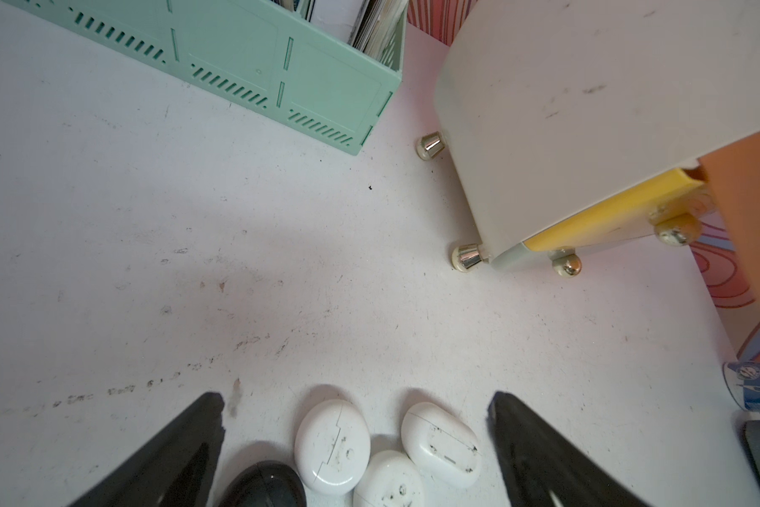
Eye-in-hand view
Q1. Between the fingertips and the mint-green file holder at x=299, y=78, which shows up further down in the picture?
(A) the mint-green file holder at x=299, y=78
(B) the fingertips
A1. (B)

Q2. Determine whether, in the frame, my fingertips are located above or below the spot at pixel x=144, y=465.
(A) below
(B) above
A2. (B)

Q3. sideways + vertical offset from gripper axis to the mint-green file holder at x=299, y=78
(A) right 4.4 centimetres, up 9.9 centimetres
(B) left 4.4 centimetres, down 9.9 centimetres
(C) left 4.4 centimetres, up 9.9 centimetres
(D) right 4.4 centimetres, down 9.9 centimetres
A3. (C)

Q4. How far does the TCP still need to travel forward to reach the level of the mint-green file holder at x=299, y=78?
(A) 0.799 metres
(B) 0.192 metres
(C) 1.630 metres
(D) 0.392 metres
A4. (B)

